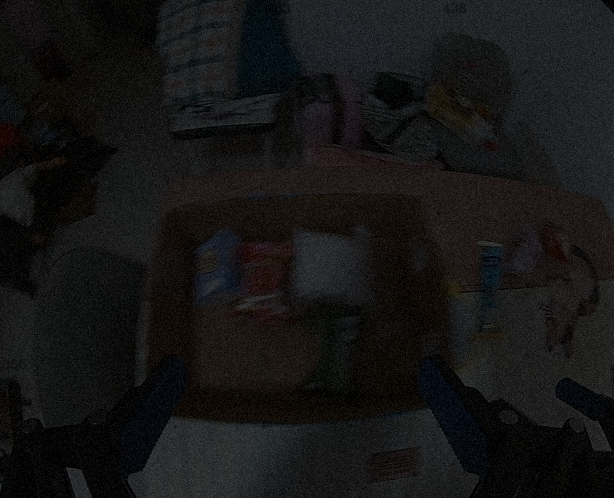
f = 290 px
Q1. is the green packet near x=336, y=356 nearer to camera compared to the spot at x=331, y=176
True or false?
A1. true

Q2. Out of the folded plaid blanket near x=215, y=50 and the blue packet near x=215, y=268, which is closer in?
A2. blue packet

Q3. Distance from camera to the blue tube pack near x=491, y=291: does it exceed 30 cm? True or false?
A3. true

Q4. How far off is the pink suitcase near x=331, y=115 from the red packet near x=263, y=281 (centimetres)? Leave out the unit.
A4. 78.4

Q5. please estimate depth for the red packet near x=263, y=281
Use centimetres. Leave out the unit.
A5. 37.4

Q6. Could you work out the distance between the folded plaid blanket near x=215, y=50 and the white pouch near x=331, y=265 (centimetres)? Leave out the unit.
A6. 96.3

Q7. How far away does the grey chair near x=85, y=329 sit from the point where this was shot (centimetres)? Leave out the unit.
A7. 33.1

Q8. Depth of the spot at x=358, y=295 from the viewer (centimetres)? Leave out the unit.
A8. 35.7

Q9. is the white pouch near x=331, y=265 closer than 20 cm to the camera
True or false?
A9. false

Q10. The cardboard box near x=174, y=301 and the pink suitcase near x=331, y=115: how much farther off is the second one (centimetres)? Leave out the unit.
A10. 59.1

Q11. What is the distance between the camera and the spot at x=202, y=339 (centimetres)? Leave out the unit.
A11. 37.3

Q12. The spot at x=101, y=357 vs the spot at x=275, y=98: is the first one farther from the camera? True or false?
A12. false

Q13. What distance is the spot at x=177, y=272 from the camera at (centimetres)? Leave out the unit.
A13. 36.5

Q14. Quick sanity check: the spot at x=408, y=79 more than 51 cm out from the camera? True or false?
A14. true

